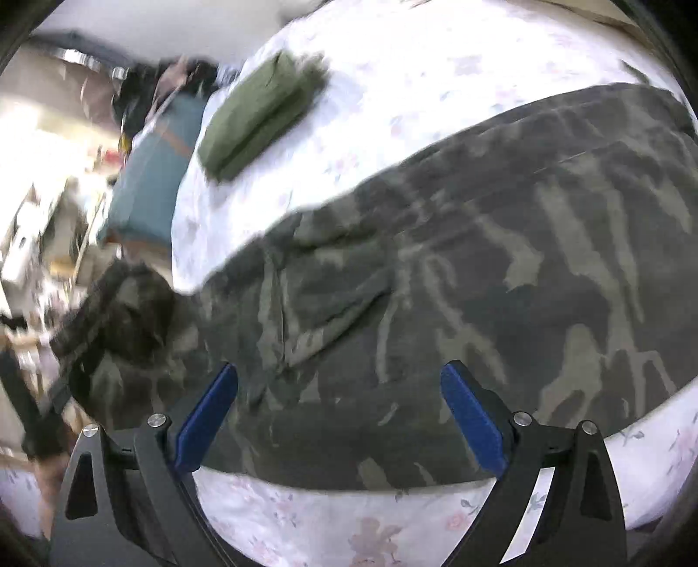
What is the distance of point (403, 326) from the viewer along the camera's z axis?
0.720 ft

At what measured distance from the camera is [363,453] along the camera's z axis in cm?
20.8

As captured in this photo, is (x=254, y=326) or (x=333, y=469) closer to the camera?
(x=333, y=469)

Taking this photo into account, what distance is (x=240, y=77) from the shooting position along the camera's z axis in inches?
32.84

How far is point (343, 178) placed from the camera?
316 mm

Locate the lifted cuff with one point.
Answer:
(122, 314)

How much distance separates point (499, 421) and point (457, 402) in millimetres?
28

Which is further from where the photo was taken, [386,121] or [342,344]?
[386,121]

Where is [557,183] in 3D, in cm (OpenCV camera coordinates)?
(18.3, -8.9, 15.4)

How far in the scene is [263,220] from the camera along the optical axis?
1.292ft

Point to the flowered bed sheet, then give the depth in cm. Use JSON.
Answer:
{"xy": [436, 87], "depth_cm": 25.4}

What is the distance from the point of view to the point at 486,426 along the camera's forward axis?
6.8 cm

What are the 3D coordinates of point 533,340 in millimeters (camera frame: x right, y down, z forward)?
(141, 36, 154)

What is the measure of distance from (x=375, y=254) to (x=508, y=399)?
17.1cm

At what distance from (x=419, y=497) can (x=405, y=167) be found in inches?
12.63

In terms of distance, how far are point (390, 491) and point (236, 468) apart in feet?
0.741

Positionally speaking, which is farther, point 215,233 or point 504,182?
point 215,233

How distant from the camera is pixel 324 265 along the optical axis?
0.273 meters

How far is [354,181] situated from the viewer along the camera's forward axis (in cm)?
30.3
